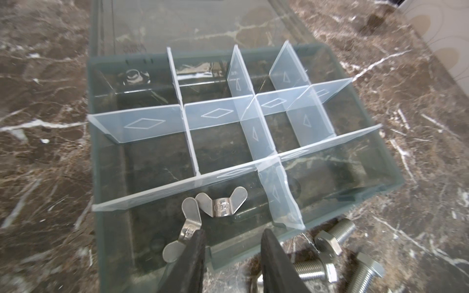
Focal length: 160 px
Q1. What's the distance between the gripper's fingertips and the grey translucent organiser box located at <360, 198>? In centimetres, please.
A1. 14.5 cm.

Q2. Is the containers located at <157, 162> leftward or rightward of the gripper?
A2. Left.

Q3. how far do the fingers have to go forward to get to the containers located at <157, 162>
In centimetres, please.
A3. 9.2 cm.

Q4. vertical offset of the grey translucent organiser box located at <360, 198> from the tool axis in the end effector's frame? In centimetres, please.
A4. 3.0 cm down.

